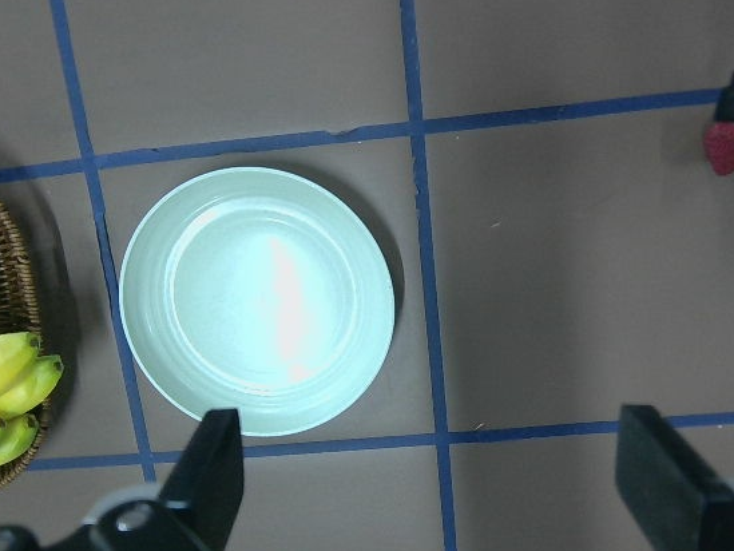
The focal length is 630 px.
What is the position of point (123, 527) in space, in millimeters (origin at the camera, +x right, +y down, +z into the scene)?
(-38, 39, 98)

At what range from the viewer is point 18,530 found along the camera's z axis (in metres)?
0.101

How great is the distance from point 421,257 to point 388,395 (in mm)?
110

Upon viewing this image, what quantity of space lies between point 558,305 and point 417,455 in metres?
0.159

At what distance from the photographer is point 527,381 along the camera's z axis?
1.536 ft

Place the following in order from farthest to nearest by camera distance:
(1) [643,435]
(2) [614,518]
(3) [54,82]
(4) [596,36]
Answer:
(2) [614,518] > (3) [54,82] > (4) [596,36] > (1) [643,435]

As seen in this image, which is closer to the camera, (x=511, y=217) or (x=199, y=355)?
(x=511, y=217)

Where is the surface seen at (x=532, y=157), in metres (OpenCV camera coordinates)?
(0.115, -0.082, 0.430)

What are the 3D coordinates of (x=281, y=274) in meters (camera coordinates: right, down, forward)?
(-0.062, -0.001, 0.457)

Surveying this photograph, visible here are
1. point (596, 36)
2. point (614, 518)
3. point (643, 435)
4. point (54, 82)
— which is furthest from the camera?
point (614, 518)

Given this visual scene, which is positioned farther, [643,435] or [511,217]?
[511,217]

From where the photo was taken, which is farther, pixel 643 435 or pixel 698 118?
pixel 698 118

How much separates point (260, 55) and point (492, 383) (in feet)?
0.950

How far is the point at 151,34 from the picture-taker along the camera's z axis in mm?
431

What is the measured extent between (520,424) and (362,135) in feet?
0.810

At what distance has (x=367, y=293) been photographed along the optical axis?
0.448 meters

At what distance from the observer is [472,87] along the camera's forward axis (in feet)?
1.386

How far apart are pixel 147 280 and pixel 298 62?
7.41 inches

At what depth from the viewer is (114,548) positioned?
9.3 centimetres

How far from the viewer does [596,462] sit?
18.86 inches

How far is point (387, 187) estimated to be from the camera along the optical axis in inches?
17.43

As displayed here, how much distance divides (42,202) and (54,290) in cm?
6.7

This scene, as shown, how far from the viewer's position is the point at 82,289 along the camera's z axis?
47.8 cm
